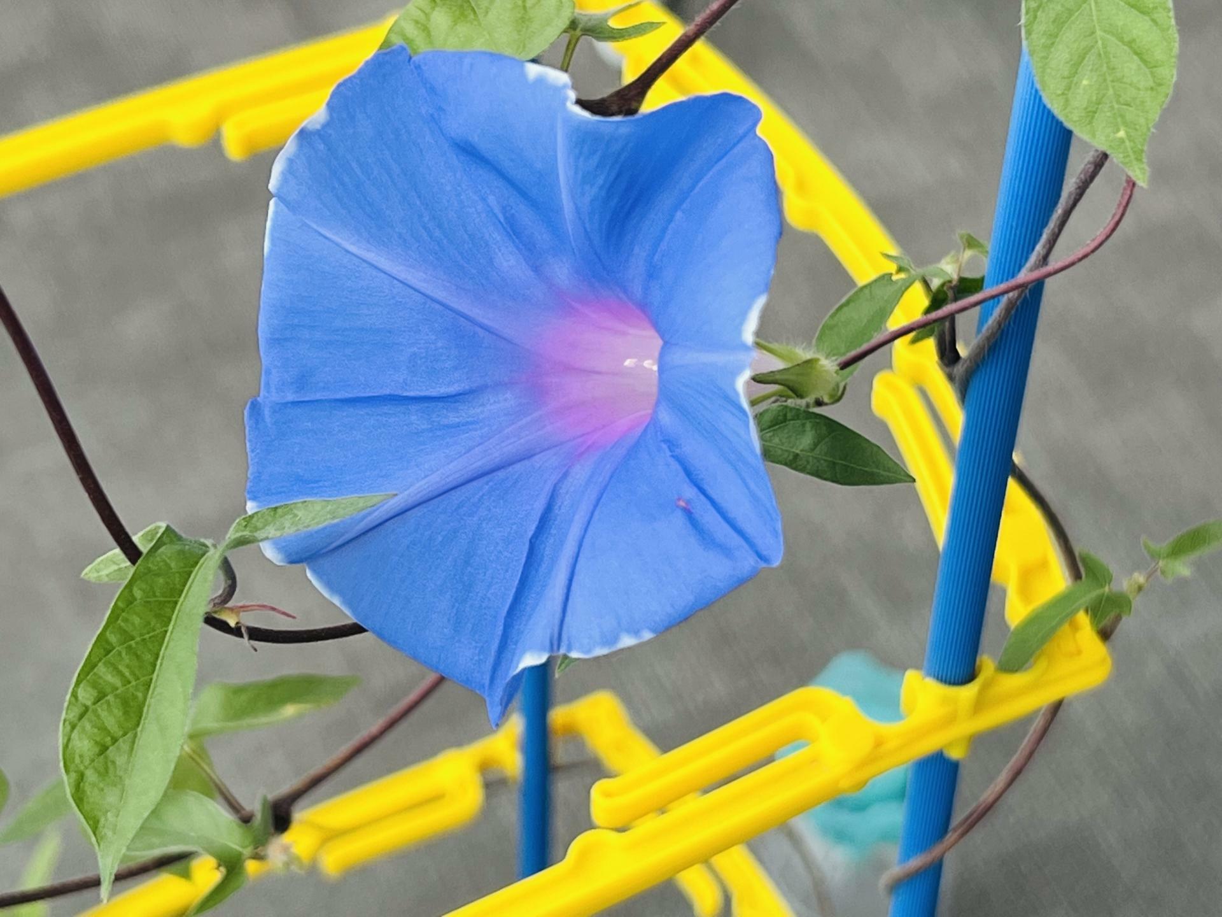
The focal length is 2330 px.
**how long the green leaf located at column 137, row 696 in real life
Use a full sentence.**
Measured end to end, the green leaf located at column 137, row 696 is approximately 4.9 centimetres.

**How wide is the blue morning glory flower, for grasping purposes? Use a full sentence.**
The true width of the blue morning glory flower is 9.1 centimetres.

